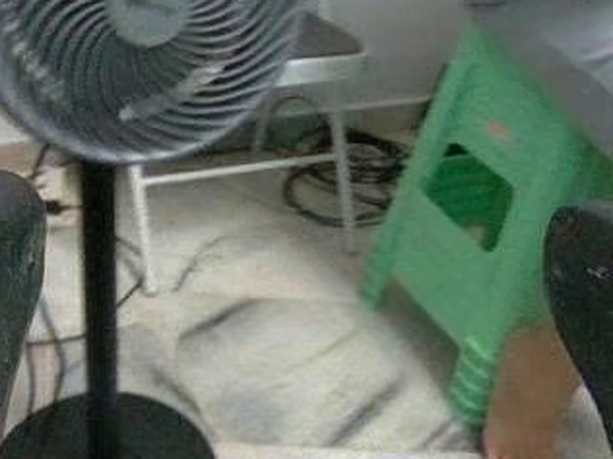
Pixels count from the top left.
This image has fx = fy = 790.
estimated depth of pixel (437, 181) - 121.4 centimeters.
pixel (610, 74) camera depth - 83.3 centimeters.
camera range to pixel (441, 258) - 118.5 centimeters.
